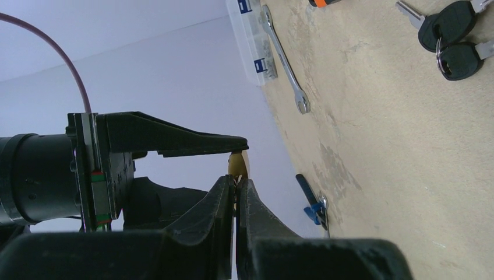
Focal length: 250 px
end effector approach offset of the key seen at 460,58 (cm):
6
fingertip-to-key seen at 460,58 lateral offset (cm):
14 to the right
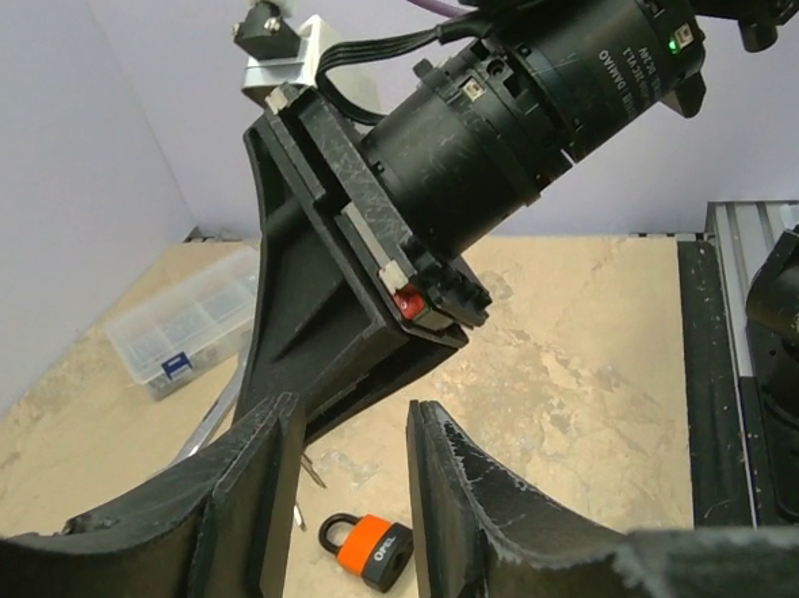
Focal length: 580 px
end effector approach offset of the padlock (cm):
6
